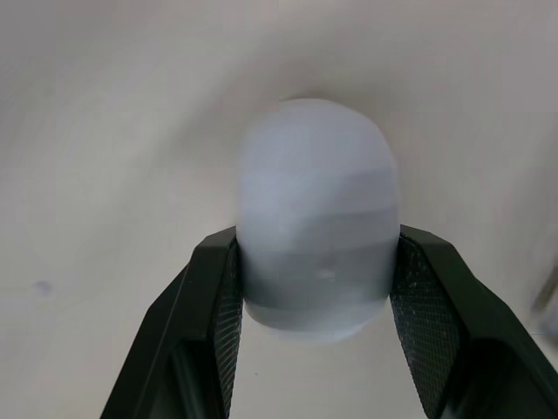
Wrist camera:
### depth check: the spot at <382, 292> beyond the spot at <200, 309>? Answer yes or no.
yes

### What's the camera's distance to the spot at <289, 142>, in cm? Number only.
7.7

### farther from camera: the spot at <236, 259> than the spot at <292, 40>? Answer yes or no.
no

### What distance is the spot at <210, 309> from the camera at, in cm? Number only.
6.3

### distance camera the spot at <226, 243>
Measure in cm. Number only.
7.9

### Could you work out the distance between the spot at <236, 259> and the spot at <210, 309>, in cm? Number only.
2.1

